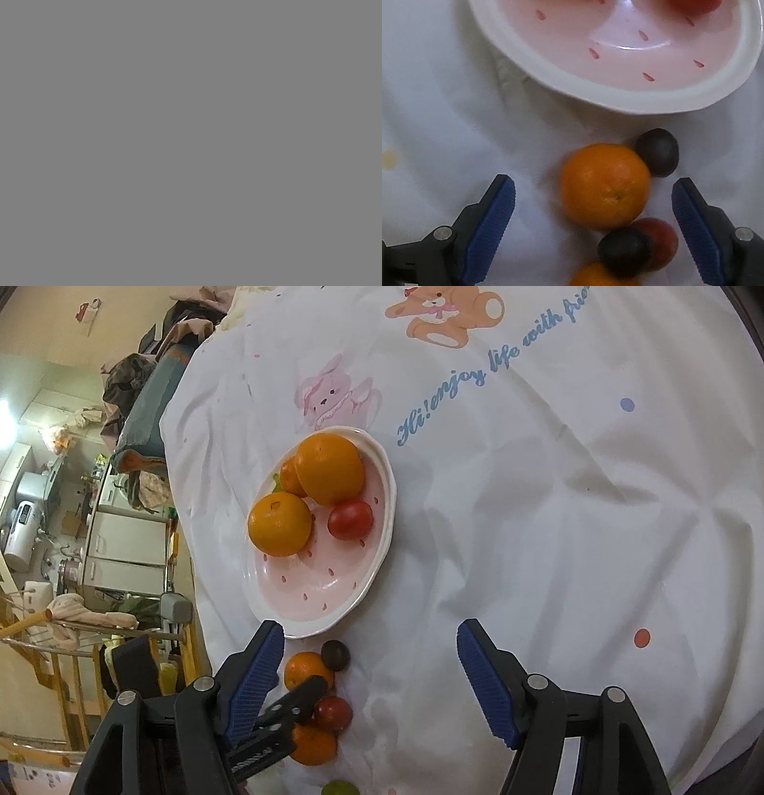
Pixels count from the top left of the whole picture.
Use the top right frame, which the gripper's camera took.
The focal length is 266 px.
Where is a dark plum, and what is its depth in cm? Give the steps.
Position in the image: (658, 152)
Endpoints: (645, 131), (674, 171)
Size in the image = sqrt((674 - 645)^2 + (171 - 131)^2) = 49 px
Real size: about 2.6 cm
Depth = focal length * real size / size in the image = 266 * 2.6 / 49 = 14.1 cm
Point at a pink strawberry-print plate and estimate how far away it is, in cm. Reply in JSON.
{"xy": [626, 51], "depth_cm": 15.4}
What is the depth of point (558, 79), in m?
0.12
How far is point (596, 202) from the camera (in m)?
0.11
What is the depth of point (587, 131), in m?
0.14
